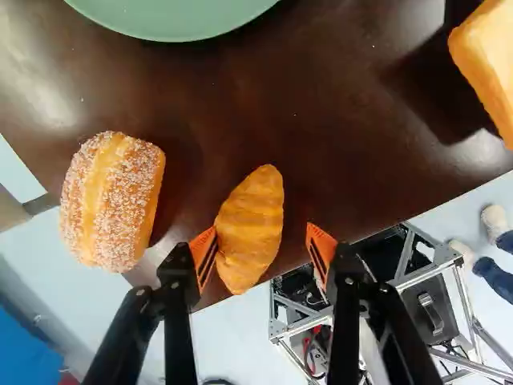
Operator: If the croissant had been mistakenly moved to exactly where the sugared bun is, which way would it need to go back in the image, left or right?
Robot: right
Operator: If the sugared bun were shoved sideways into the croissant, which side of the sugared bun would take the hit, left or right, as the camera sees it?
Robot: right
